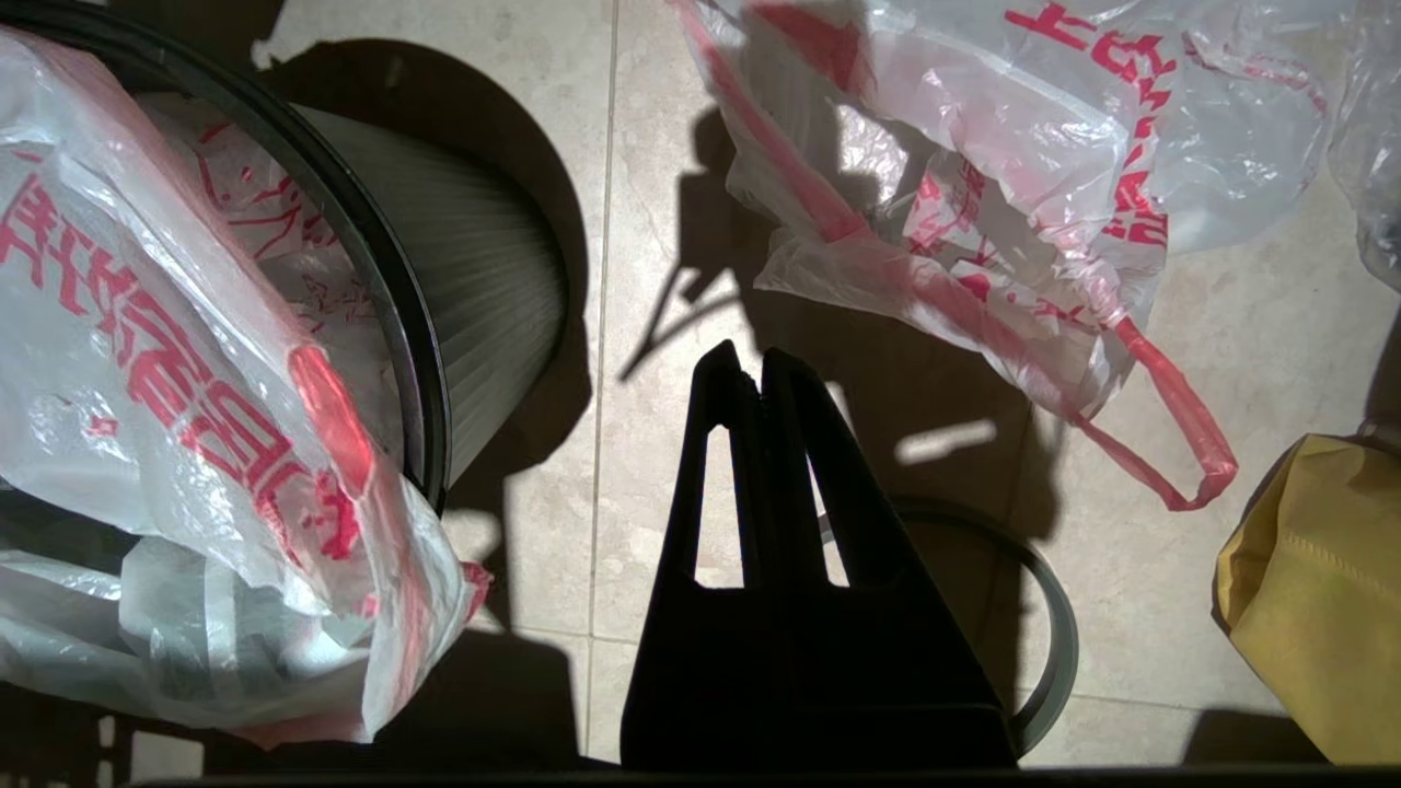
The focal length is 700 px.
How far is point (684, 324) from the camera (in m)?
0.493
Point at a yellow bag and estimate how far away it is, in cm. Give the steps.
Pixel: (1310, 554)
Endpoints: (1308, 436), (1308, 734)
Span in pixels = 734 − 436 = 298 px
True span ≈ 20.5 cm
Depth = focal length × true span / span in pixels = 700 × 20.5 / 298 = 48.2 cm
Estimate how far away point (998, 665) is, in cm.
55.2
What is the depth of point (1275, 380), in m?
0.470
